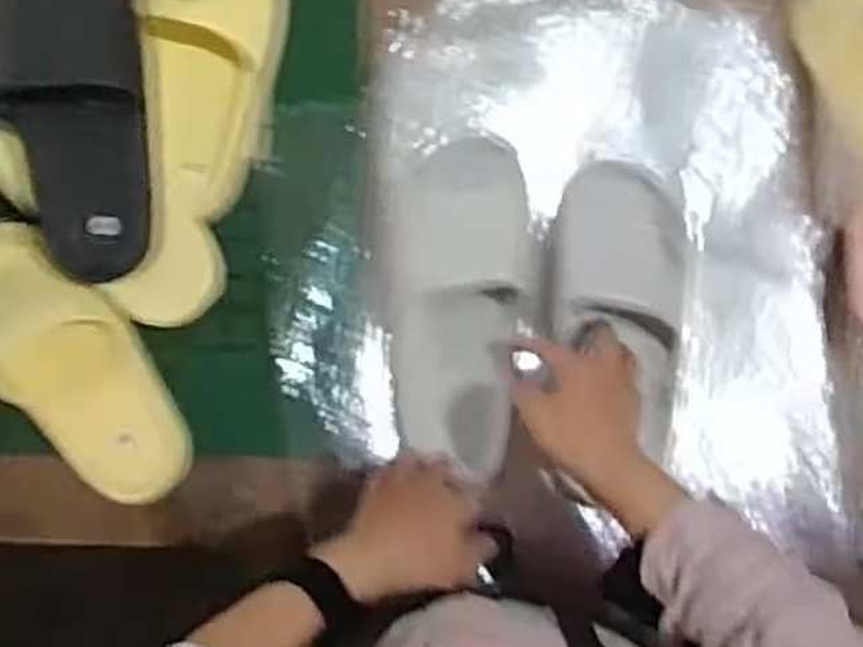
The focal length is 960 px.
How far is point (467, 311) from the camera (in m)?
0.695
